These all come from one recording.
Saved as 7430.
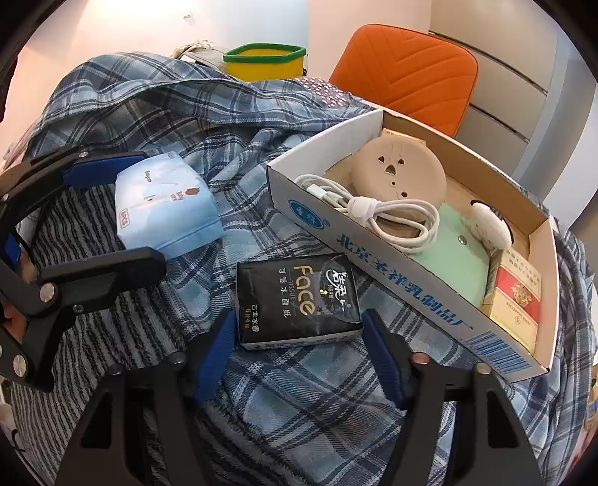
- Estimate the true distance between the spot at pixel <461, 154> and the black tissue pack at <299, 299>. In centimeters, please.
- 23cm
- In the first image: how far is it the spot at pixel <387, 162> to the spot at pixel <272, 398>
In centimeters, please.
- 19cm
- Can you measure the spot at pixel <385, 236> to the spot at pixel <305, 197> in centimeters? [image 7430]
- 6cm
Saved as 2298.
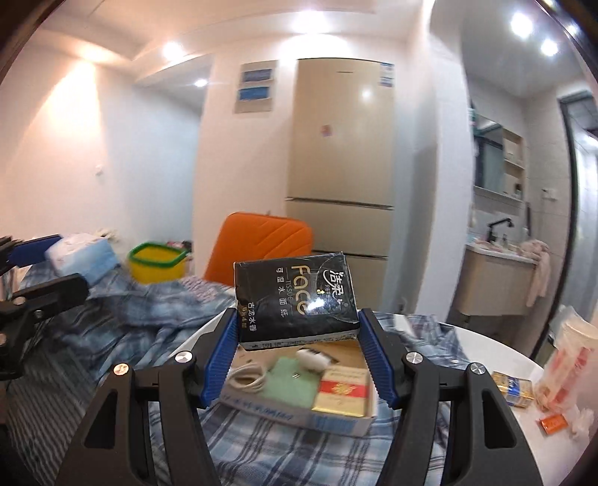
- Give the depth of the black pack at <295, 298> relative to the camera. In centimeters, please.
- 12cm
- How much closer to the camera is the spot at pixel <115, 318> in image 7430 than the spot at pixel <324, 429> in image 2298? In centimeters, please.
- 9cm
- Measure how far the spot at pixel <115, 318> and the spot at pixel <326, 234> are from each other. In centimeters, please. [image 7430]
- 14cm
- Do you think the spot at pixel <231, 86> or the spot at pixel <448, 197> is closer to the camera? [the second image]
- The spot at pixel <448, 197>
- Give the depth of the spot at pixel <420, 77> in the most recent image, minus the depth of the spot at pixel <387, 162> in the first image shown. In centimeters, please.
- 89cm
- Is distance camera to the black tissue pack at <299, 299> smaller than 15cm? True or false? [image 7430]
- True
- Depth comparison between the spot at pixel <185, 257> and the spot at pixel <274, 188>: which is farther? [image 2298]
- The spot at pixel <274, 188>
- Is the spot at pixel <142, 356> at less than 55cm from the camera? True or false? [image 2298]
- True
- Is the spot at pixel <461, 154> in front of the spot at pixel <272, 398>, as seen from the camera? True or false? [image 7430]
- False
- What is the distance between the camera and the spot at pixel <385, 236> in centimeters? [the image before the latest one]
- 14cm
